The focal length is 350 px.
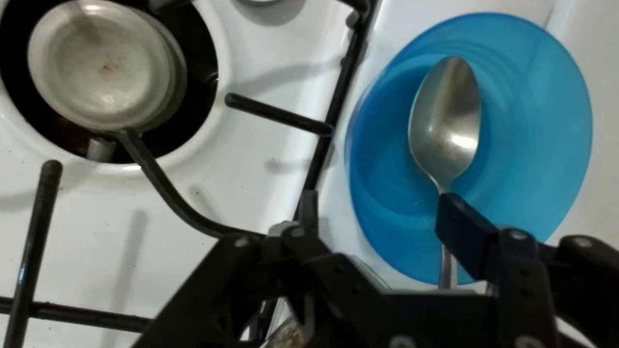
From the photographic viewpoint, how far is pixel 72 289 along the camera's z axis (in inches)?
8.02

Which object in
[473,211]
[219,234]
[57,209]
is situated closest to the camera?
[473,211]

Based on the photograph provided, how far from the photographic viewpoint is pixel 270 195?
0.708ft

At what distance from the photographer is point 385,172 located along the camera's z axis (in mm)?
204

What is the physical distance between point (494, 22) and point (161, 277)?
22.2 centimetres

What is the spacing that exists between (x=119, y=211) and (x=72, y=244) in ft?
0.102

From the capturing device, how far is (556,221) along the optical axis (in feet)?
0.610

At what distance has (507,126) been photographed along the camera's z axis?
20.0 cm

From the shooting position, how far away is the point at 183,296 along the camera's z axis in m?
0.092

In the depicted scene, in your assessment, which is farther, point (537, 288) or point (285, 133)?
point (285, 133)

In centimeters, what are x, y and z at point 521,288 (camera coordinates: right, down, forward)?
(5.2, 2.8, 8.8)

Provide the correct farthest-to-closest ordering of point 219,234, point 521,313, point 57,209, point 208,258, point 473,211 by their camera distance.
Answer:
point 57,209
point 219,234
point 473,211
point 208,258
point 521,313

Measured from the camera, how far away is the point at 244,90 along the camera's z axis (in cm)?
20.0

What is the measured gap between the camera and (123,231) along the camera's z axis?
20.3 centimetres

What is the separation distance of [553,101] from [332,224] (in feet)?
0.430

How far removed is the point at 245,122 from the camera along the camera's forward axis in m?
0.204

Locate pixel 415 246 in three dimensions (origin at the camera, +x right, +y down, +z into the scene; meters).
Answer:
(0.058, 0.040, 0.198)

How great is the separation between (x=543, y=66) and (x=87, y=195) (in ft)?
0.805

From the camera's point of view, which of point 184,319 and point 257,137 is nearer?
point 184,319

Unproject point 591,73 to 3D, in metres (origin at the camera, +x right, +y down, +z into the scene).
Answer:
(0.175, -0.064, 0.222)

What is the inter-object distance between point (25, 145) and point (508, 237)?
0.743ft

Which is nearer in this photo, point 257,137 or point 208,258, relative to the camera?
point 208,258
